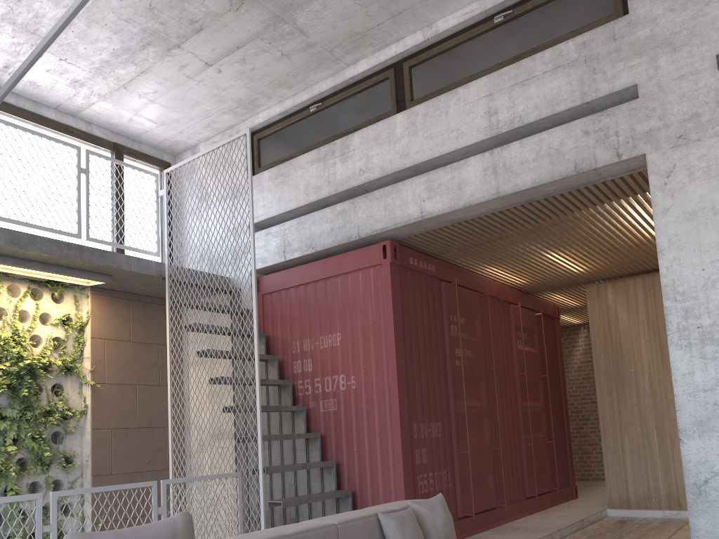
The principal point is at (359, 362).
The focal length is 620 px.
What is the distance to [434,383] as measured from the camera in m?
6.60

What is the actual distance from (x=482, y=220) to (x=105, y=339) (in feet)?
14.1

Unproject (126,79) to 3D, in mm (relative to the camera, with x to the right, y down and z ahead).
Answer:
(-2455, -2973, 6474)

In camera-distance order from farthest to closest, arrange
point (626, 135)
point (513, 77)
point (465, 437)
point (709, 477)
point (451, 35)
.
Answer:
point (465, 437), point (451, 35), point (513, 77), point (626, 135), point (709, 477)

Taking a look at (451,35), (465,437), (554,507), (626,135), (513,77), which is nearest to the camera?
(626,135)

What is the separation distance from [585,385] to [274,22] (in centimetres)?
942

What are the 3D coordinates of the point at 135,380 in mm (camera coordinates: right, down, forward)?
(-2598, 215, 7153)

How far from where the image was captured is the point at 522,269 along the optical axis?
25.7ft

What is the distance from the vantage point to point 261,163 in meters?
7.35

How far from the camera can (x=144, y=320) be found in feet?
24.1

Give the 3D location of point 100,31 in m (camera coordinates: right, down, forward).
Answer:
(-2.40, -3.07, 5.71)

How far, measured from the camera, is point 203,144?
7880 millimetres

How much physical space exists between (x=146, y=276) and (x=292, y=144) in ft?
7.32

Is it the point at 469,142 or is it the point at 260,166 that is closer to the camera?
the point at 469,142

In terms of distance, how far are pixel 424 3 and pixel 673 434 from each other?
5.91 meters

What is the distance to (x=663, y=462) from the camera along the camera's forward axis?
7.97m

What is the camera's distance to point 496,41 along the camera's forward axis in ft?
18.2

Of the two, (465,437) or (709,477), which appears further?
(465,437)

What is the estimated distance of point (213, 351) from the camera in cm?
613

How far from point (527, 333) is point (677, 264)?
4.42 metres

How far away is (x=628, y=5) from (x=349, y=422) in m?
4.32

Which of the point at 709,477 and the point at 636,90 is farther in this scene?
the point at 636,90

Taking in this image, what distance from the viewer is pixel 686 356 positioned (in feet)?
14.4
